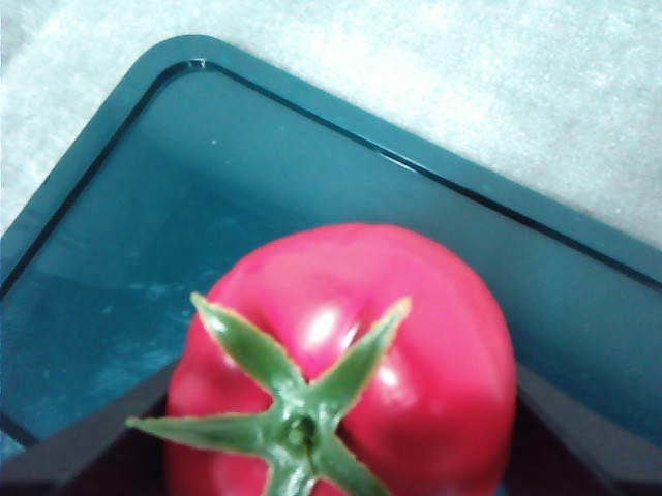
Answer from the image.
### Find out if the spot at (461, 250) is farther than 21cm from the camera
No

